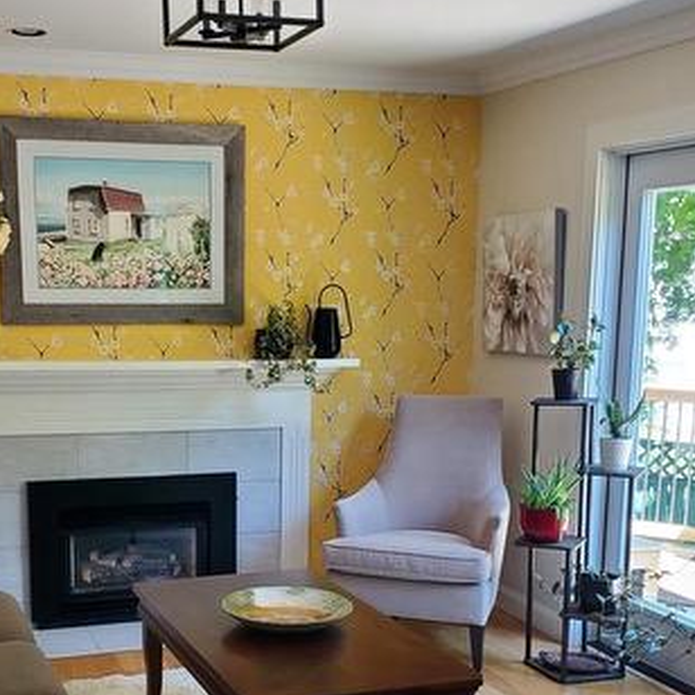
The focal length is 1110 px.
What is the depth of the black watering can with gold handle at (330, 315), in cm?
510.2
